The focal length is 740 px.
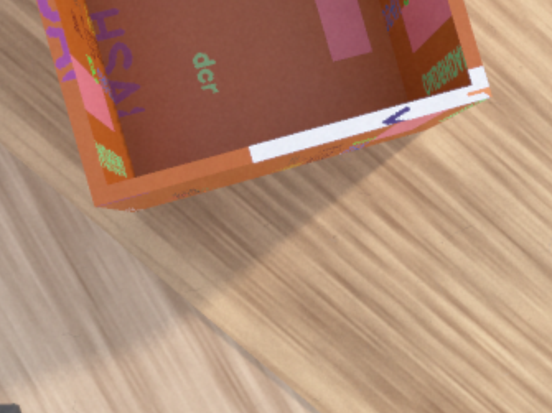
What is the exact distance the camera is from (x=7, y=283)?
259mm

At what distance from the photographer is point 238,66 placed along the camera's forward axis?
0.260 meters

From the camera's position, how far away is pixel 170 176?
0.626ft

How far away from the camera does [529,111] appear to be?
10.55 inches

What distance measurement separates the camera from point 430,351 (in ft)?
0.865

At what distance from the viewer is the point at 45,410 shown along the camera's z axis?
0.258 meters

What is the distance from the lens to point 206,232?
26.1cm

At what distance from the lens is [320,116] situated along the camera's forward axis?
261 mm

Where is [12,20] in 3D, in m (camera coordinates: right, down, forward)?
(-0.089, -0.064, 0.260)

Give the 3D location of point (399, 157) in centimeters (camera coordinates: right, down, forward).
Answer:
(4.5, -1.8, 26.5)
